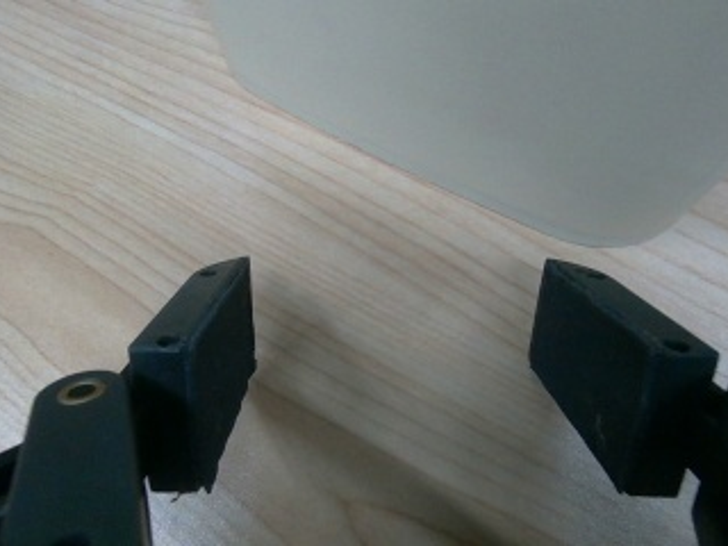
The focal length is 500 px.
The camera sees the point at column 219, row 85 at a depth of 152 millimeters.
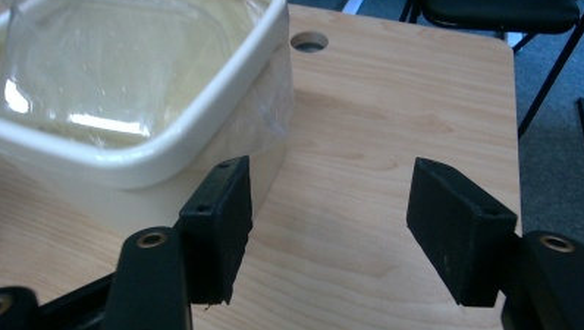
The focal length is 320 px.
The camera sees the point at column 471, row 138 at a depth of 311 millimeters.
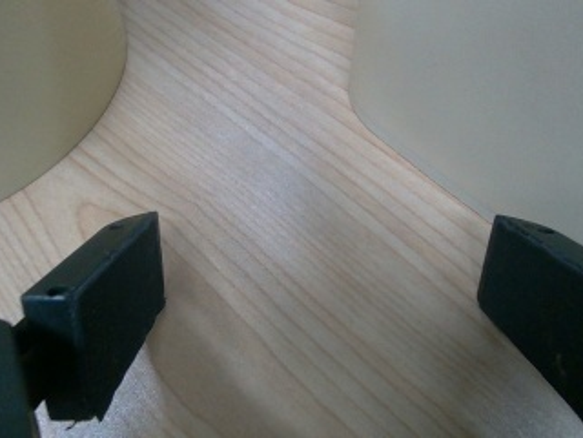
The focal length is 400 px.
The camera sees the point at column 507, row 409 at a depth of 92 millimeters.
